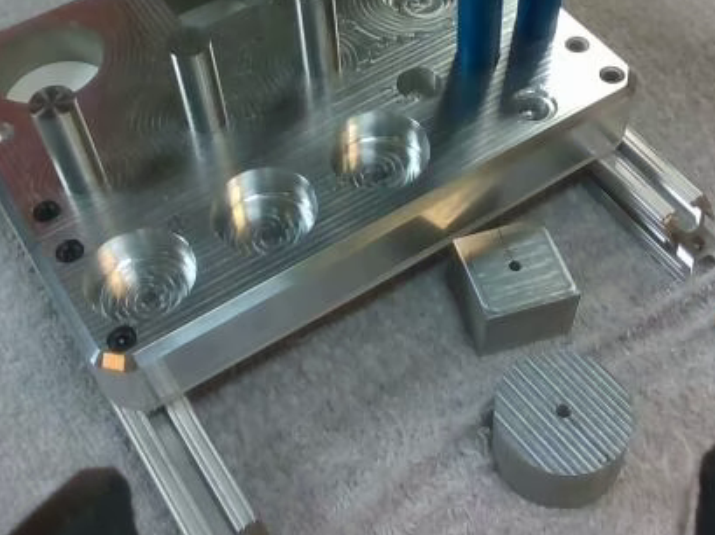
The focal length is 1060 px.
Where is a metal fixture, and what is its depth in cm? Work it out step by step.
Location: (514, 291)
Endpoints: (499, 227), (528, 341)
Size in the image = sqrt((528 - 499)**2 + (341 - 227)**2) = 118 px
Physical size ~ 4.7 cm
Distance from the camera = focal length * physical size / size in the image = 1060 * 4.7 / 118 = 42.2 cm
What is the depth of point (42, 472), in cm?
40.5
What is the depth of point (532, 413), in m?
0.38
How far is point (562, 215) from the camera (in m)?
0.47
